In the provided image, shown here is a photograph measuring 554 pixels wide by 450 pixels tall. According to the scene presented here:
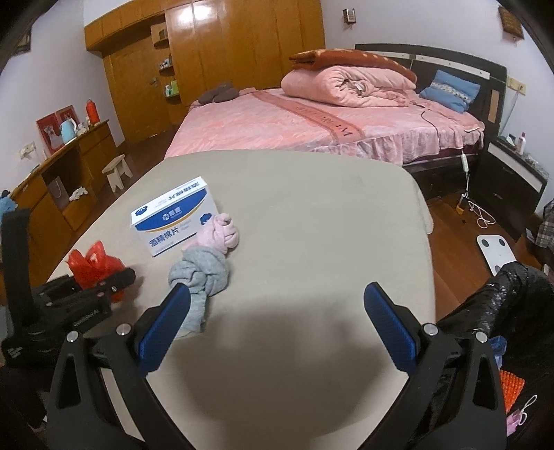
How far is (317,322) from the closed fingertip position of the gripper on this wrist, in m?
0.062

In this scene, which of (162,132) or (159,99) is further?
(162,132)

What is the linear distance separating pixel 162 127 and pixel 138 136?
0.500m

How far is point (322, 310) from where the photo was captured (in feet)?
0.556

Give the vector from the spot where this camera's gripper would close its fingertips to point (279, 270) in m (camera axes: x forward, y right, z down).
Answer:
(0.076, 0.001, 0.006)

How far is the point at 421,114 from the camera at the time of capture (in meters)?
0.882

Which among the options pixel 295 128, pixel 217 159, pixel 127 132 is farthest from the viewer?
pixel 127 132

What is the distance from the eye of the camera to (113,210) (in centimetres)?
33.4

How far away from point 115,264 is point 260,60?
10.811 feet

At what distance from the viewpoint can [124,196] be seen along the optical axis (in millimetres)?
372

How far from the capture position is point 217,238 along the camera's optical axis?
204mm

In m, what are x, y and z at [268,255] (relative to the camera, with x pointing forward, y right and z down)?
(0.221, -0.010, 0.030)

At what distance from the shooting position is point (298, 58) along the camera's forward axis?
37.17 inches

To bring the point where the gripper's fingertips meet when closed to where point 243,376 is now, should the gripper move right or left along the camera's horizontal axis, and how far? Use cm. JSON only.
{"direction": "left", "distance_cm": 2.8}

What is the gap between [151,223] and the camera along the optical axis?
0.696 ft

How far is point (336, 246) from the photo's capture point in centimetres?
21.9

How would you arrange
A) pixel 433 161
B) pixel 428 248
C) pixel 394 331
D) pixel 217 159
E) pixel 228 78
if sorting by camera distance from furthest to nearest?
1. pixel 228 78
2. pixel 433 161
3. pixel 217 159
4. pixel 428 248
5. pixel 394 331

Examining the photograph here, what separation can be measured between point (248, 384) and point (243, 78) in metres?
3.312

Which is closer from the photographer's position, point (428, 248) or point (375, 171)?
point (428, 248)

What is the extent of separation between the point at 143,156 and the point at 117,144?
1.195 metres

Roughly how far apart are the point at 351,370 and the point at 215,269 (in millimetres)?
139

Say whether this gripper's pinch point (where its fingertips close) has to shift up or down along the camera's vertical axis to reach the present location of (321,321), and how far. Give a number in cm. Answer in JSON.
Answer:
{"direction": "down", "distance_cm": 4.2}

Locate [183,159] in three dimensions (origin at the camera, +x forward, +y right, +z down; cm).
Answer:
(45.3, -22.5, -16.1)

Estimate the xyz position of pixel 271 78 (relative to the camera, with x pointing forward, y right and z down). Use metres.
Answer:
(2.602, -0.085, -2.215)

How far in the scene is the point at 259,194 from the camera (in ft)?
0.995

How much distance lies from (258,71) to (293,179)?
3.095 metres
